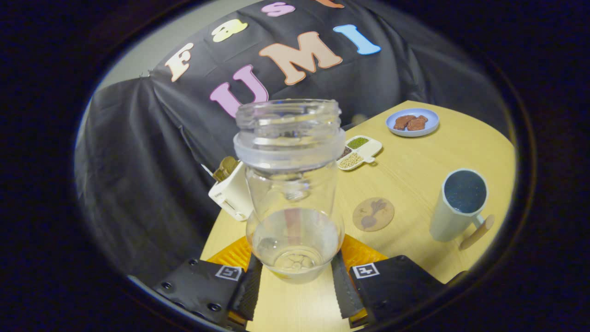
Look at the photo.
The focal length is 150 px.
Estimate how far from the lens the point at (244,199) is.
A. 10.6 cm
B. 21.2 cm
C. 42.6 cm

C

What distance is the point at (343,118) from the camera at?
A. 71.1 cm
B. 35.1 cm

A

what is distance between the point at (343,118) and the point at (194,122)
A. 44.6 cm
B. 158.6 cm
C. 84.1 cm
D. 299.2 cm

C

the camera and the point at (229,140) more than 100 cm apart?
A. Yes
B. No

B

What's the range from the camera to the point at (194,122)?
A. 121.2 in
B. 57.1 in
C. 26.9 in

C

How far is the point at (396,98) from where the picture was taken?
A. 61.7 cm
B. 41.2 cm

A

